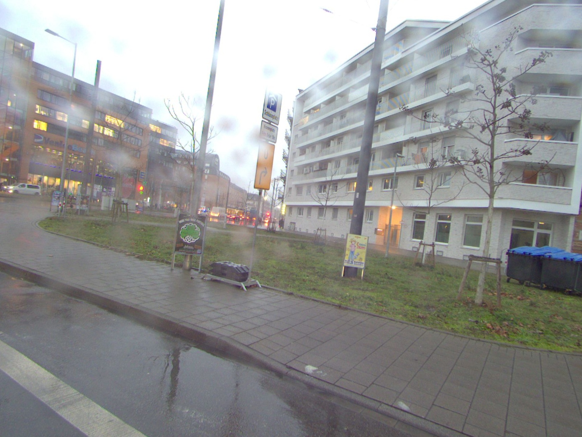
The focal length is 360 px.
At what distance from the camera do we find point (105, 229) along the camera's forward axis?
50.9ft

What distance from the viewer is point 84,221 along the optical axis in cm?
1770

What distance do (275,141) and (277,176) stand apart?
73 cm

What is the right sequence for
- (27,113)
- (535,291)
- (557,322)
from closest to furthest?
(557,322)
(535,291)
(27,113)

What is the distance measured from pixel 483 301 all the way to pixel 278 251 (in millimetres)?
8899

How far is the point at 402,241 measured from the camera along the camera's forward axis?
1291 inches

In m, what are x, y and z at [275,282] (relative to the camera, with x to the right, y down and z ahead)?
(-0.34, 1.42, 8.16)

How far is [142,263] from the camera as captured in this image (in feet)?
28.1

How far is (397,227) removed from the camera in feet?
122

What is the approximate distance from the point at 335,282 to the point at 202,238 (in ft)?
11.7

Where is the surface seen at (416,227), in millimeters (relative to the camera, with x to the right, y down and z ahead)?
(11271, 810, 32017)

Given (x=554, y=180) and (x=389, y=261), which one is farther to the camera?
(x=554, y=180)

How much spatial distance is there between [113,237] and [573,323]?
43.8 ft

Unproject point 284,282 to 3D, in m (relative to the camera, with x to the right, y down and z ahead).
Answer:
(-0.13, 1.44, 8.34)

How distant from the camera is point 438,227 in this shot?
29.6 meters

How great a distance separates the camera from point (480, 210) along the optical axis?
25.6m

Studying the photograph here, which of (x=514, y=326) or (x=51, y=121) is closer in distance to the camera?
(x=514, y=326)

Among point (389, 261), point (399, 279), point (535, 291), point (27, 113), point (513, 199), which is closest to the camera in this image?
point (399, 279)

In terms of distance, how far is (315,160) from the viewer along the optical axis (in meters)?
49.4

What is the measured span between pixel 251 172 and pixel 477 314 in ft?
17.2

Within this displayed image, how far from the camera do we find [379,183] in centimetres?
3630

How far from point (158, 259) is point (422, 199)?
26.0m
